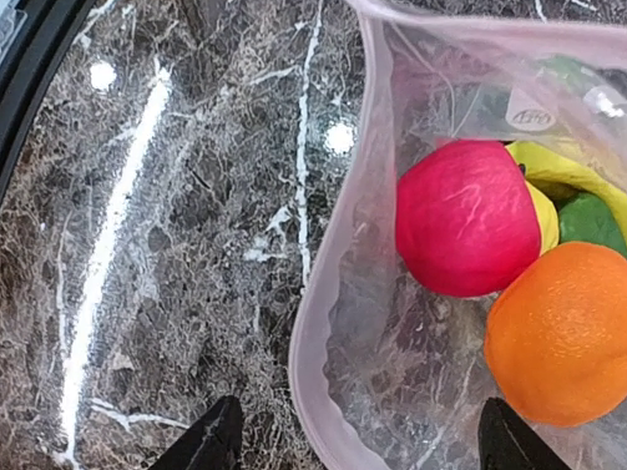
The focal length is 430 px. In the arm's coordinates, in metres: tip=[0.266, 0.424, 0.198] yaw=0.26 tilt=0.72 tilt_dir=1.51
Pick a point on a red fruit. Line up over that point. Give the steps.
Red fruit: at (466, 221)
Where the gripper would land: (288, 346)
Error right in the picture ≈ 0.061 m
Error up in the picture ≈ 0.062 m
Picture right, in the arm's axes = (cos(yaw), sin(yaw)) = (cos(0.26), sin(0.26)) = (0.966, 0.257)
Picture up, in the arm's axes = (-sin(yaw), cos(yaw)) = (-0.257, 0.966)
Move = error right * picture right + error up * picture up = 0.061 * (0.966, 0.257) + 0.062 * (-0.257, 0.966) = (0.043, 0.076) m
Target = tip + move = (0.266, 0.424) + (0.043, 0.076) = (0.309, 0.500) m
Length of the move = sqrt(0.043^2 + 0.076^2) = 0.087 m
Already lined up (within 0.02 m)? 0.087 >= 0.02, so no
